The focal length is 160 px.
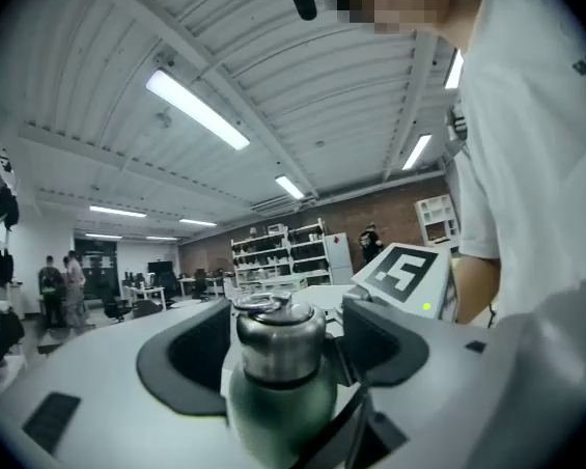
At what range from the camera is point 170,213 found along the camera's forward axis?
12.146ft

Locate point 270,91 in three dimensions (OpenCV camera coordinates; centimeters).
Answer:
(-23.3, -155.3, 132.0)

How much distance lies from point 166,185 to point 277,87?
2673mm

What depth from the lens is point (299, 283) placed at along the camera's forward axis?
3195 millimetres

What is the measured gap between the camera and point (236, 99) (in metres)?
1.185

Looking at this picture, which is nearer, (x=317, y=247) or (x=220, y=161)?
(x=220, y=161)

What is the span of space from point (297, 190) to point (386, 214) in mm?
2509

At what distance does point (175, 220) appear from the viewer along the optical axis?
389.0 centimetres

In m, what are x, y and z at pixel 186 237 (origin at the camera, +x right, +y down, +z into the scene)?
(-3.571, 0.115, 4.606)

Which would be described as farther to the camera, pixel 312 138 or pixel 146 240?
pixel 146 240

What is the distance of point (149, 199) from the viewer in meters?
2.714

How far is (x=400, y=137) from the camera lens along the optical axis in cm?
213.7

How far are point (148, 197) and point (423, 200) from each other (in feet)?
22.231

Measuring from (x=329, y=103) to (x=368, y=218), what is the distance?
314.3 cm

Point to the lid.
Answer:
(279,340)

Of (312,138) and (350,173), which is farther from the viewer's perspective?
(350,173)

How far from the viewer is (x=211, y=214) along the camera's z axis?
4.384 metres

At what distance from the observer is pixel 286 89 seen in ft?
4.362
